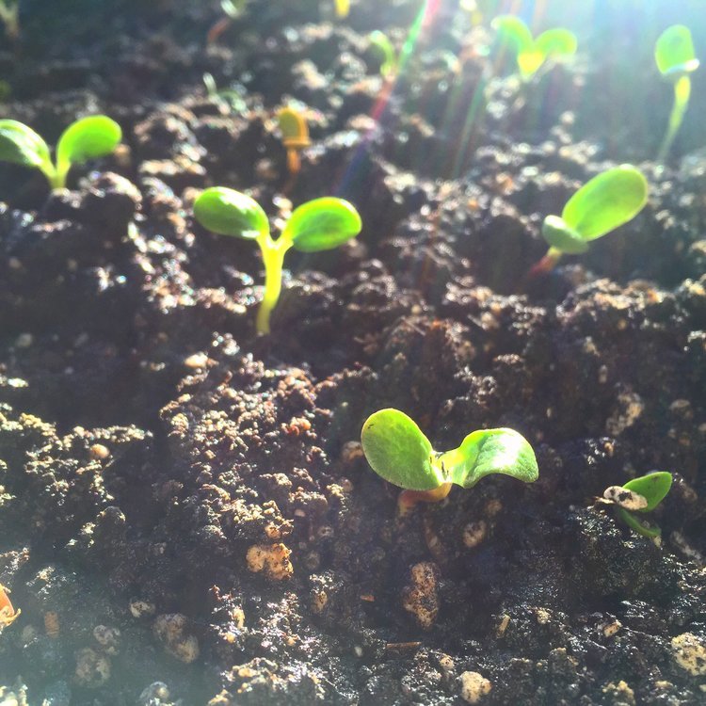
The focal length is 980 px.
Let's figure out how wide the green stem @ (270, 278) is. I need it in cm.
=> 0.3 centimetres
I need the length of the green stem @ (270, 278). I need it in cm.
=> 1.7 centimetres
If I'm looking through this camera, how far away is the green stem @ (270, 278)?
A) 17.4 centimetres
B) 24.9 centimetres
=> A
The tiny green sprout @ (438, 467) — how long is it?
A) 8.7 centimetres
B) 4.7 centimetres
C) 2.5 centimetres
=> C
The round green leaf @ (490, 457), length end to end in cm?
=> 1.4 centimetres
